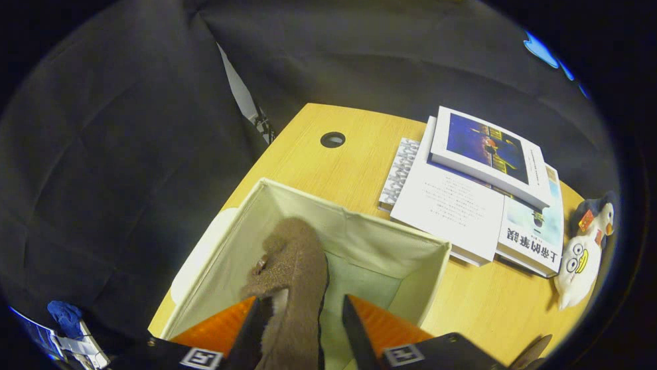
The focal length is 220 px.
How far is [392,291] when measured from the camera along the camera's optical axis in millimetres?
262

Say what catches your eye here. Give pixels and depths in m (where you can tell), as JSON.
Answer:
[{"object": "brown fuzzy shoe", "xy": [291, 278]}, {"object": "open storage box", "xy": [241, 232], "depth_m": 0.201}, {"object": "wooden table", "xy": [467, 298], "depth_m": 0.243}, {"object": "small penguin plush toy", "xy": [583, 252]}]

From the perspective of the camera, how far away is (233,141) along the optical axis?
0.83 metres

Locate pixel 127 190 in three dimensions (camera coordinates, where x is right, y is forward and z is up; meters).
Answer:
(-0.640, 0.480, 0.012)

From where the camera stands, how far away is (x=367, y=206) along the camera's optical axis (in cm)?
38.2

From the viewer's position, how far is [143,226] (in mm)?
552

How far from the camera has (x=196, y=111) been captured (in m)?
0.64

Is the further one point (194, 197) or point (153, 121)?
point (194, 197)

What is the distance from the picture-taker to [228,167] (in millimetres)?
856

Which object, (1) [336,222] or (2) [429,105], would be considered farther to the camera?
(2) [429,105]

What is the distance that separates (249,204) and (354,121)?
432 millimetres

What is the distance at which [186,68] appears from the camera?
52.1 centimetres

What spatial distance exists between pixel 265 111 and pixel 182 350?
96.0 cm

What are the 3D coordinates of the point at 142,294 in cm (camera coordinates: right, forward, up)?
(-73.0, 51.2, -47.1)

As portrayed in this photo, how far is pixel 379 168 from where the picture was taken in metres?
0.44

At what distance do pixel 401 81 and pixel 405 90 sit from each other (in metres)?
0.03

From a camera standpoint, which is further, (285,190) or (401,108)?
(401,108)

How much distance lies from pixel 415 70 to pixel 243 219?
539mm
